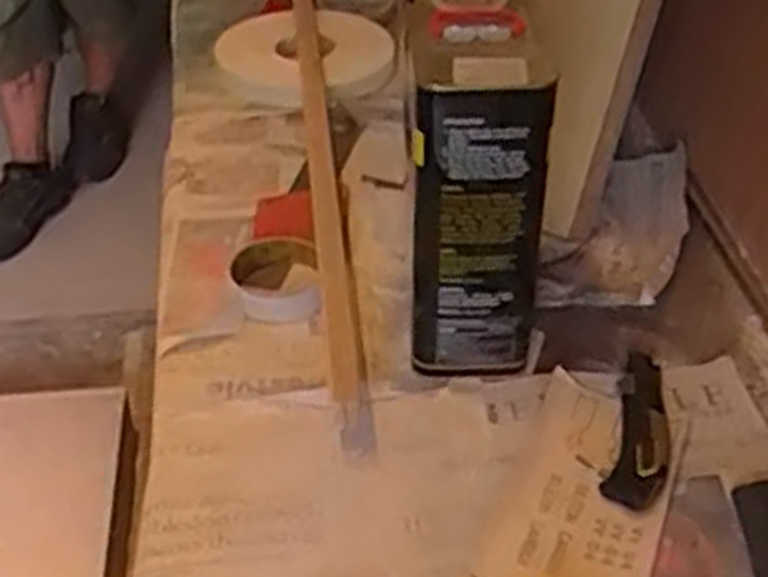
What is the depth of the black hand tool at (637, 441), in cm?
76.1
